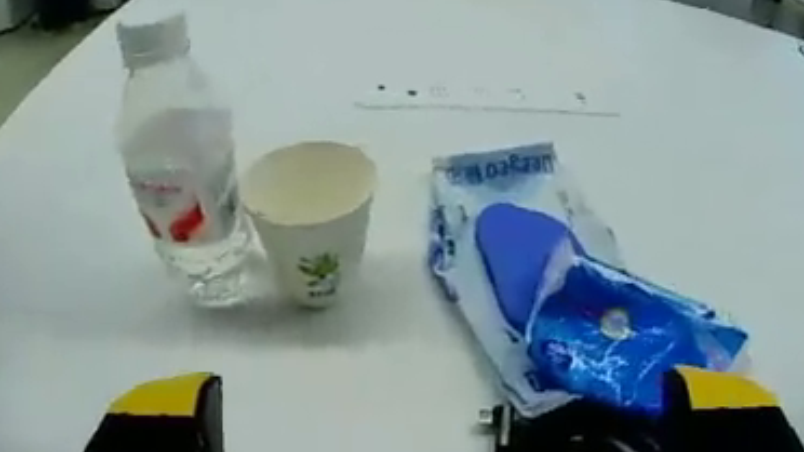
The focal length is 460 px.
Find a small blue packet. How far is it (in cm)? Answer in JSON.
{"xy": [606, 331], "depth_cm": 23.5}
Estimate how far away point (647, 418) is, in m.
0.199
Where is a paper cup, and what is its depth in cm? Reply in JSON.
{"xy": [307, 193], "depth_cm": 23.7}
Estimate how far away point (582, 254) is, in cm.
30.9
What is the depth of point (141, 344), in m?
0.218
